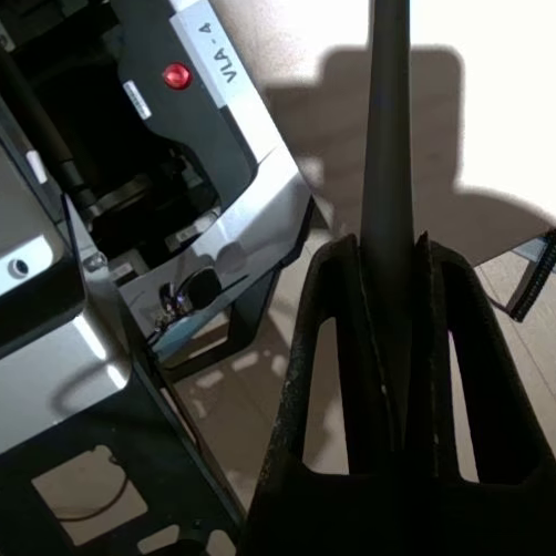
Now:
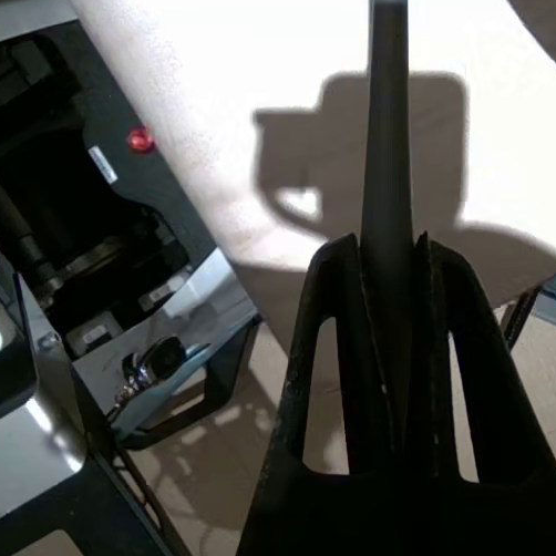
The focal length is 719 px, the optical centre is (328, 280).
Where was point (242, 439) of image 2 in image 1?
[257, 384]
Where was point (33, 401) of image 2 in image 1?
[81, 318]
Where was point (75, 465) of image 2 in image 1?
[120, 382]
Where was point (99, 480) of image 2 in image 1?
[141, 397]
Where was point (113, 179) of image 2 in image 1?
[147, 115]
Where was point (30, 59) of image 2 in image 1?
out of view
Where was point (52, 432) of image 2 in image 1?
[98, 348]
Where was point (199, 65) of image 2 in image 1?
out of view
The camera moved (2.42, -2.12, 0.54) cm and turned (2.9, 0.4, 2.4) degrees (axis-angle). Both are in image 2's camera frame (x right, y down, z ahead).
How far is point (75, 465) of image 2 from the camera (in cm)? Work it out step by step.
Match in image 1: (120, 382)
Lens distortion: small
Corrected for the turn = (120, 382) rotated by (-2.9, -0.4, -2.4) degrees = (118, 429)
Shift in x = 118 - 75 = 43 px
Pixels from centre = 118 - 328 = -210 px
Depth = (focal length × move right - pixels from centre × move ahead) / shift = (719 × 2.42 - (-210) × 0.54) / 43 = (1739.98 - (-113.4)) / 43 = 1853.38 / 43 = 43.1 cm
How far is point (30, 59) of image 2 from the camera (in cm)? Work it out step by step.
Match in image 1: out of view, so can't triangulate
Depth by eye ≈ 75.7 cm
